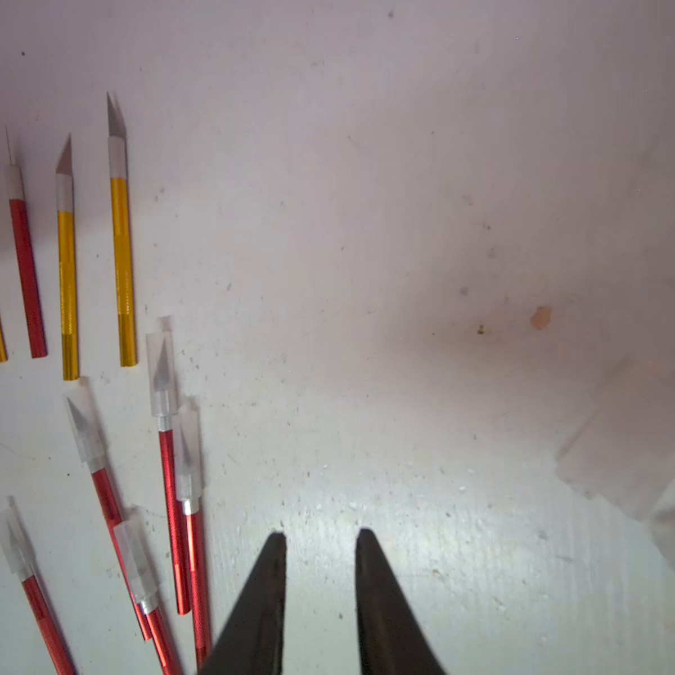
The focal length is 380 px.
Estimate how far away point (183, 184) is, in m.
0.19
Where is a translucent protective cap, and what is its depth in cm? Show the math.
Location: (81, 406)
Edges: (74, 389), (98, 469)
Size in pixels = √((98 - 74)² + (469 - 389)²) = 84 px
Actual size ≈ 4.8 cm
Depth = focal length · actual size / size in pixels = 380 · 4.8 / 84 = 21.7 cm
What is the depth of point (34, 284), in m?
0.24
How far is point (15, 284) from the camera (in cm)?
25.7
